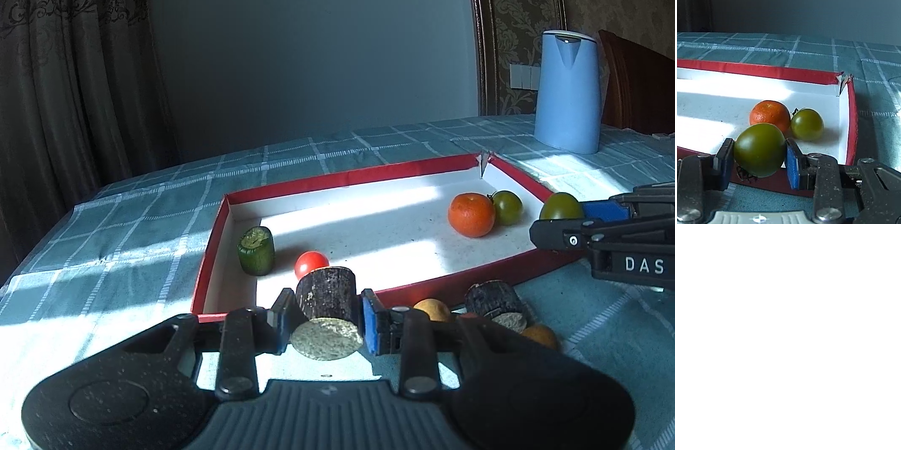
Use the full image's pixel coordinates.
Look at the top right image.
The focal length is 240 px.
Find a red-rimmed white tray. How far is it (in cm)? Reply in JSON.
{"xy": [749, 67], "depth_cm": 36.1}
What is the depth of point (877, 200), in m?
0.058
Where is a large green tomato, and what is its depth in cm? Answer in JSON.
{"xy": [759, 149], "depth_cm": 12.8}
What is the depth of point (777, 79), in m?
0.353
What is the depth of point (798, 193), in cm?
18.2
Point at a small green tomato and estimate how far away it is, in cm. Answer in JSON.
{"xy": [807, 124], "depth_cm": 24.1}
